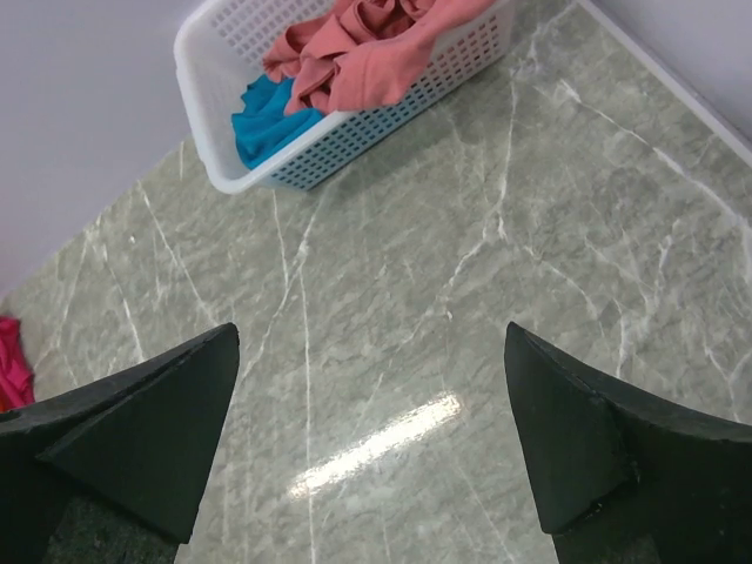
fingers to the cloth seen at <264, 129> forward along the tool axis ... 12.4 inches
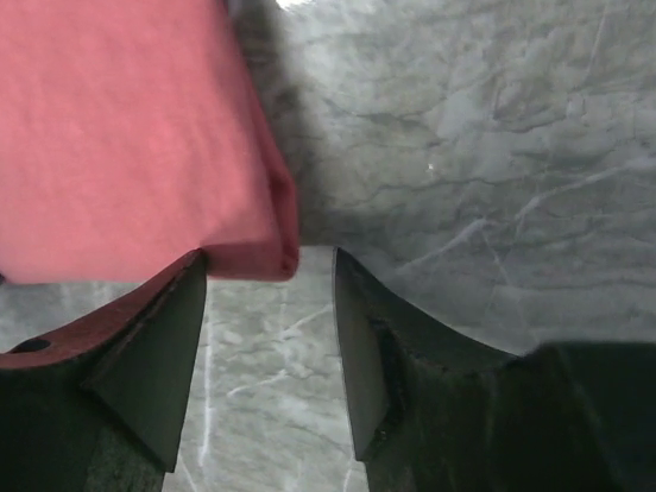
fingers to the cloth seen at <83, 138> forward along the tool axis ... 1.8 inches
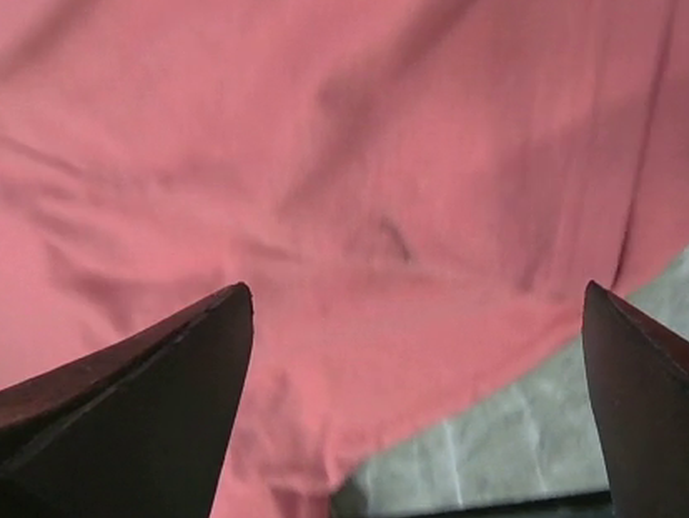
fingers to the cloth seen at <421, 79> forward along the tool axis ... 3.2 inches
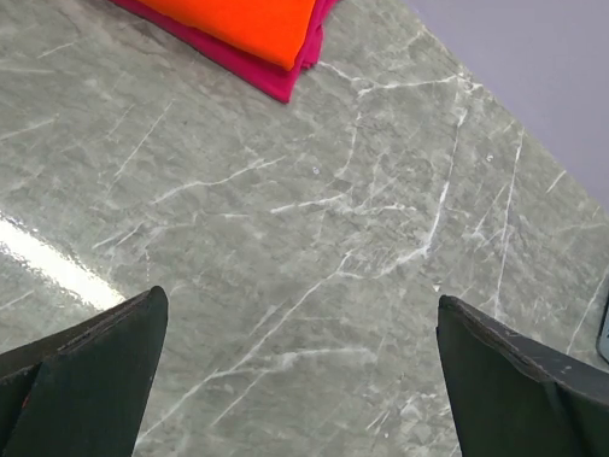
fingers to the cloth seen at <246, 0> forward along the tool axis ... 12.8 inches
